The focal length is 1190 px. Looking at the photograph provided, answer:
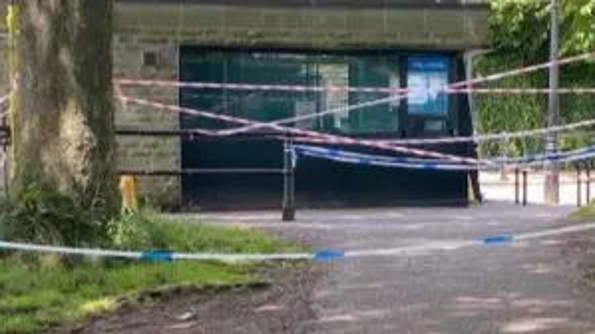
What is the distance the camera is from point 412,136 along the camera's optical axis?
1736 centimetres

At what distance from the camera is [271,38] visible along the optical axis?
1654cm

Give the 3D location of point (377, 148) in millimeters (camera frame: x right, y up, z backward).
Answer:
(1144, 272, -17006)

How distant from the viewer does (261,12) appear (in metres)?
16.4

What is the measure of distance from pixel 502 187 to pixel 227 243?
13.6 metres

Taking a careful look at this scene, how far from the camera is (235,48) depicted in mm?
16744

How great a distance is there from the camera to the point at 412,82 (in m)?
17.3

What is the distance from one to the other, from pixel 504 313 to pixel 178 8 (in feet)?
31.0

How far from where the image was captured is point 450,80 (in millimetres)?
17388

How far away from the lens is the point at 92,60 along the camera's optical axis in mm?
10370

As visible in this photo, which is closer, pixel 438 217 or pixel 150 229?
pixel 150 229

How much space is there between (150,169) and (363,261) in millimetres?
6217

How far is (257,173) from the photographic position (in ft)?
55.2

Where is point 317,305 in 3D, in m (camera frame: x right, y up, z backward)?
(0.15, -1.00, -8.64)

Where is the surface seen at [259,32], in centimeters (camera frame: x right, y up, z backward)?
(-52, 186, -1647)

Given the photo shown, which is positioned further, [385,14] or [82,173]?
[385,14]

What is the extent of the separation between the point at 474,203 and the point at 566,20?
13567mm

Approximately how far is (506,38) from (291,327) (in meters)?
24.7

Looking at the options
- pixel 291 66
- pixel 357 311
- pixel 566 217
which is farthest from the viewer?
pixel 291 66

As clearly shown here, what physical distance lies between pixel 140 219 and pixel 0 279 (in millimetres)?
1648

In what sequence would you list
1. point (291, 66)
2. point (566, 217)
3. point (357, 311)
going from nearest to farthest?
point (357, 311) → point (566, 217) → point (291, 66)

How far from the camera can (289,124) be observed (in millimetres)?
16944

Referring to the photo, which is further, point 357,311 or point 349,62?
point 349,62
